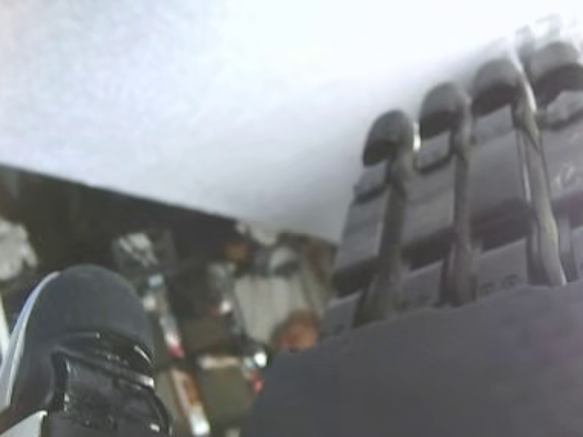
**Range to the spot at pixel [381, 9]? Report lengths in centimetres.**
It's about 31.2 cm away.

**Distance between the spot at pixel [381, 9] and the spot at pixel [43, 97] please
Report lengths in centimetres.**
Roughly 19.6 cm.

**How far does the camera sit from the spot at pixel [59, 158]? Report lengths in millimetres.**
Depth: 368 mm.

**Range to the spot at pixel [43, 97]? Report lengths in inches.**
The camera is 12.0 in from the spot at pixel [43, 97].

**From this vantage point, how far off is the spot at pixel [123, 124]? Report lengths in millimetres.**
Close to 354 mm.

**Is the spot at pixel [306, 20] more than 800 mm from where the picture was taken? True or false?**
False

